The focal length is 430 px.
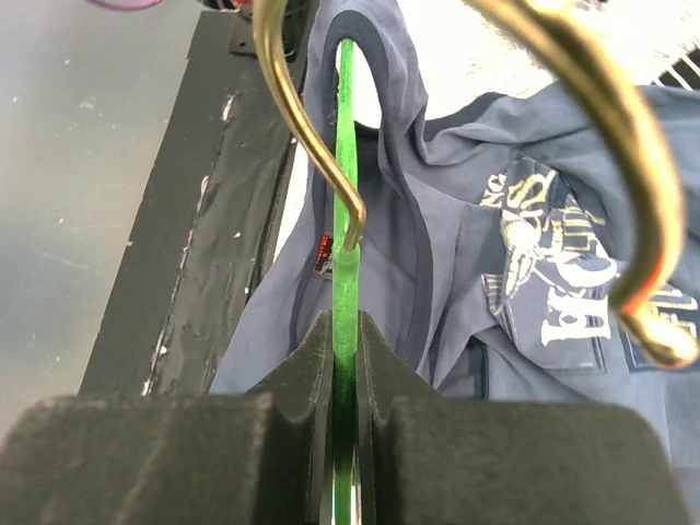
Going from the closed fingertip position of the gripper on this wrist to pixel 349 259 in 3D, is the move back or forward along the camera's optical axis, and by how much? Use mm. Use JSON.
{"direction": "back", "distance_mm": 30}

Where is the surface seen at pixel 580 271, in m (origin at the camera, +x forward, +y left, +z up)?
(0.259, -0.139, -0.003)

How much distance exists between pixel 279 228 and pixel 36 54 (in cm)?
34.1

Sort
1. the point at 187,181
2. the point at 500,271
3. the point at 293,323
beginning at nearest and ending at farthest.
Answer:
the point at 500,271, the point at 293,323, the point at 187,181

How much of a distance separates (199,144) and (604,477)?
16.83 inches

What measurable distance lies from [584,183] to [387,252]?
0.497 feet

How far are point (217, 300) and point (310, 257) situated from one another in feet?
0.302

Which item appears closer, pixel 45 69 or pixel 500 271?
pixel 500 271

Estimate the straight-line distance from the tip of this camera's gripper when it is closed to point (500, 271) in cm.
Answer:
16.6

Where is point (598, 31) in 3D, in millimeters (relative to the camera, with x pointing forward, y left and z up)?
(416, -243, 232)

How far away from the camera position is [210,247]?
37.3cm

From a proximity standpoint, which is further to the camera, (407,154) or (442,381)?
(407,154)

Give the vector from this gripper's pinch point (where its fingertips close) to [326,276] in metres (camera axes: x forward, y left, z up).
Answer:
(0.197, 0.018, 0.012)

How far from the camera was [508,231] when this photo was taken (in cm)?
28.6

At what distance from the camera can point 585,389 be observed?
0.789ft

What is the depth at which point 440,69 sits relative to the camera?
41.2cm

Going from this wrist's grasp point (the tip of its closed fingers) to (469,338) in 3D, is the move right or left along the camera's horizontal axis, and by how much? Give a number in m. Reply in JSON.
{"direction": "right", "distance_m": 0.084}

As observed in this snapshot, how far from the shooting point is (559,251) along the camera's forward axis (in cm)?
29.8

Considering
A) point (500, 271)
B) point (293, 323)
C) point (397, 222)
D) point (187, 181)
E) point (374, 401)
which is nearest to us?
point (374, 401)

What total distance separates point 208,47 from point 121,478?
0.492m

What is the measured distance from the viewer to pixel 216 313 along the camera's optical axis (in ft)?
1.168

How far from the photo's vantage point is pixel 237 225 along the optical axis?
0.378m

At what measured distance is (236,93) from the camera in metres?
0.420

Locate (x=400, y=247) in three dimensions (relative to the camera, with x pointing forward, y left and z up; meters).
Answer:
(0.355, -0.042, 0.016)

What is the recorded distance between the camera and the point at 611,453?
3.1cm

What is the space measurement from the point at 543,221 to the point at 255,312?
8.84 inches

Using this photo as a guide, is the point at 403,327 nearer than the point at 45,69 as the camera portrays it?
Yes
